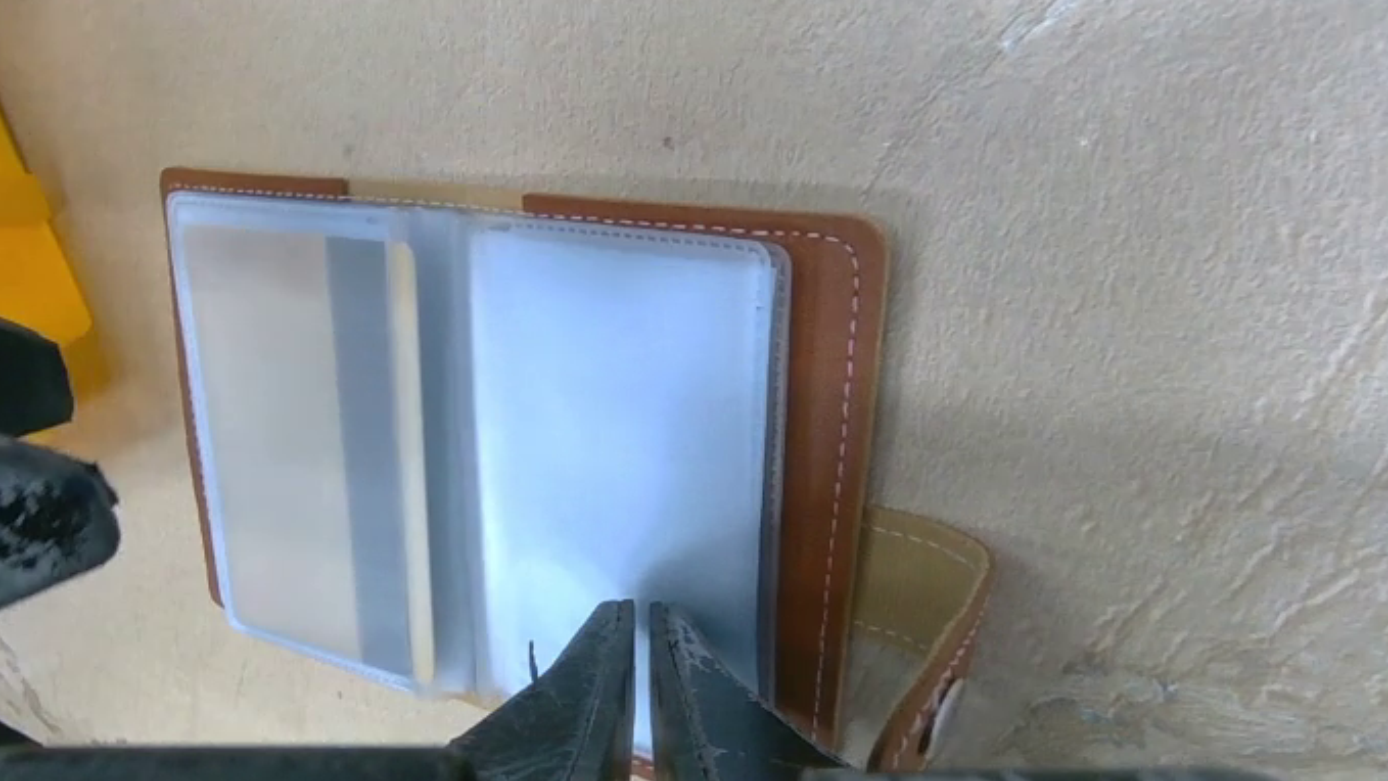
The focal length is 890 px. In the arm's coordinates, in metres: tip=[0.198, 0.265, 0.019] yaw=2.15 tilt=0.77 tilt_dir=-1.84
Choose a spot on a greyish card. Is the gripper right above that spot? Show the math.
Greyish card: pixel (303, 452)
Going straight down, the gripper lands at: (670, 610)
Gap right in the image ~ -0.072 m
Gap up in the image ~ 0.023 m
Image right, in the arm's axes = (cos(yaw), sin(yaw)) = (cos(2.15), sin(2.15)) = (-0.547, 0.837)
Image up, in the arm's axes = (-sin(yaw), cos(yaw)) = (-0.837, -0.547)
Move = gap right * image right + gap up * image up = -0.072 * (-0.547, 0.837) + 0.023 * (-0.837, -0.547) = (0.020, -0.073) m
Goal = tip + move = (0.198, 0.265) + (0.020, -0.073) = (0.218, 0.192) m
Distance to move = sqrt(0.020**2 + (-0.073)**2) = 0.076 m
Lined up (within 0.02 m)? 0.076 >= 0.02, so no
